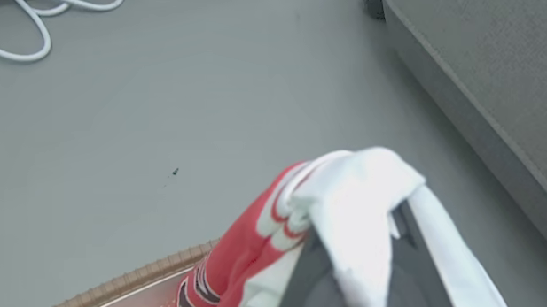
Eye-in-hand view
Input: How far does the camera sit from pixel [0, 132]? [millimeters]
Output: 515 mm.
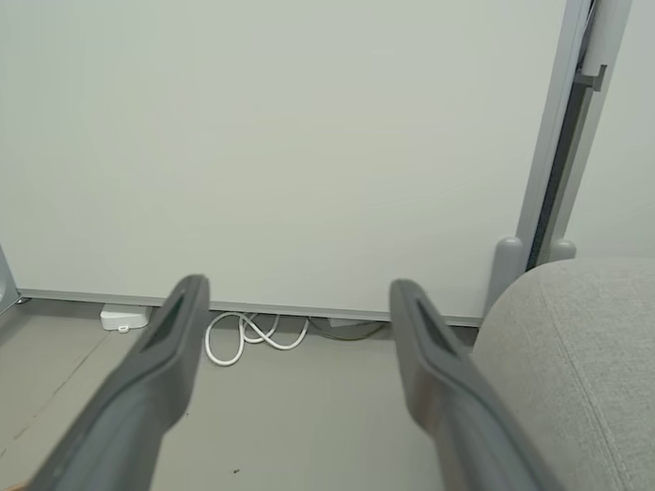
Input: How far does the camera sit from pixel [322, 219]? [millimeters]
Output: 763 mm.
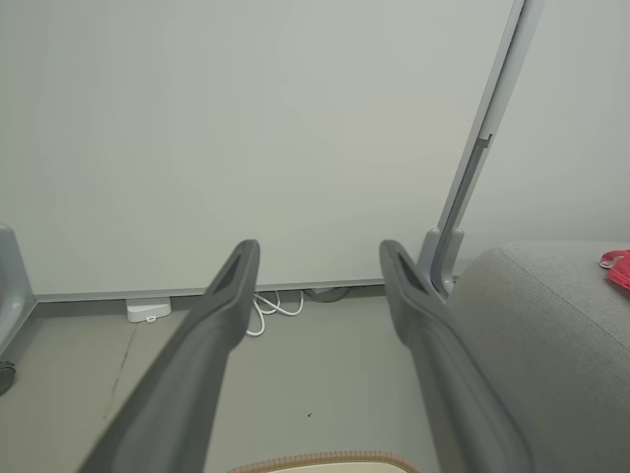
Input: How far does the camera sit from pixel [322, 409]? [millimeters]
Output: 622 mm.
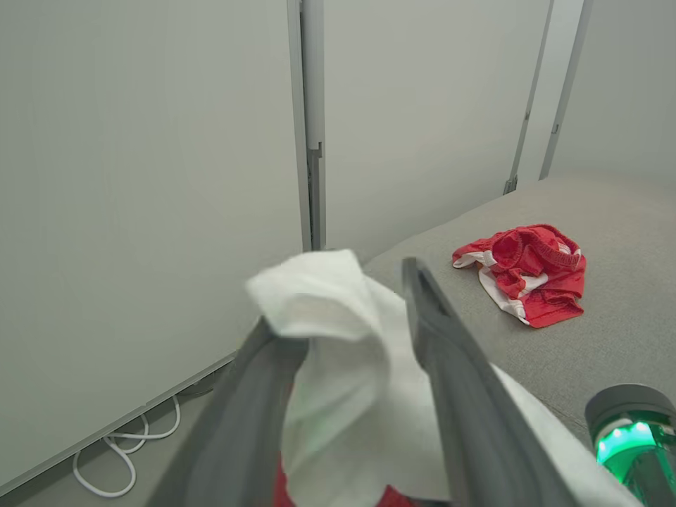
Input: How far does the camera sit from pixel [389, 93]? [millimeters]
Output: 798 mm.
